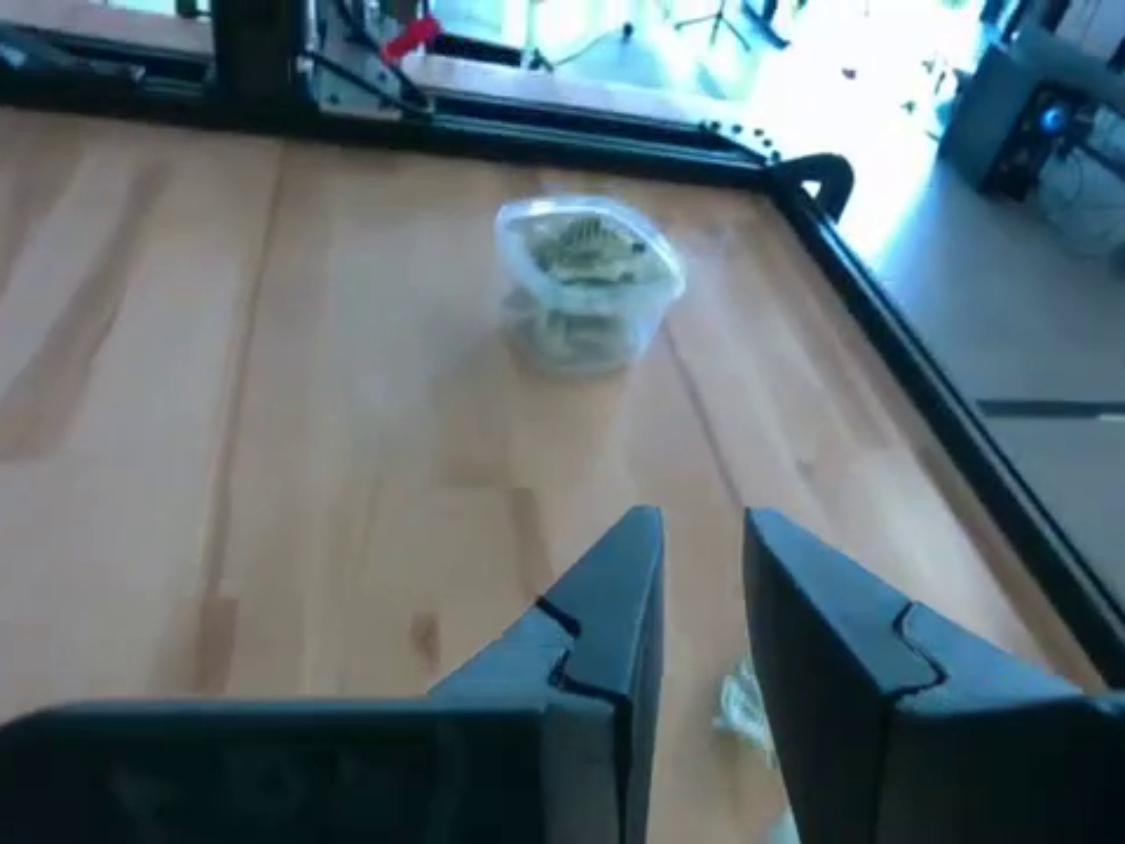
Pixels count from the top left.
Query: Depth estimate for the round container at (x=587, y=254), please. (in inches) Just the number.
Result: 14.5
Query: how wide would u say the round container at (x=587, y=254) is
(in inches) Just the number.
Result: 3.5
